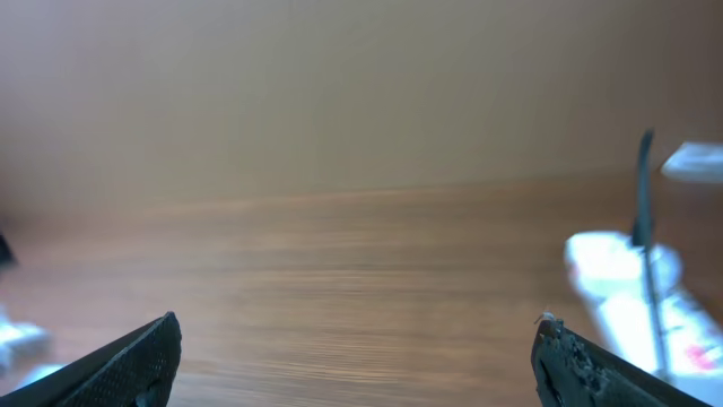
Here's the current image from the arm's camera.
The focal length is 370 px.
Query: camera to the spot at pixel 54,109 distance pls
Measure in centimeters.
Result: Around 68.9 cm.
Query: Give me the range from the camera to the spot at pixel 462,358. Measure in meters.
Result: Estimated at 0.303 m.
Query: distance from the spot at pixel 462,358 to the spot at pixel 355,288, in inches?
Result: About 5.6 in, straight-line.
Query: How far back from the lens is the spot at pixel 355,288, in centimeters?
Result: The spot at pixel 355,288 sits about 40.9 cm away.
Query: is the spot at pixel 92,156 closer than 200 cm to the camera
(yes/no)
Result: Yes.
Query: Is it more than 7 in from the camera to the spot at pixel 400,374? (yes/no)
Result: Yes.
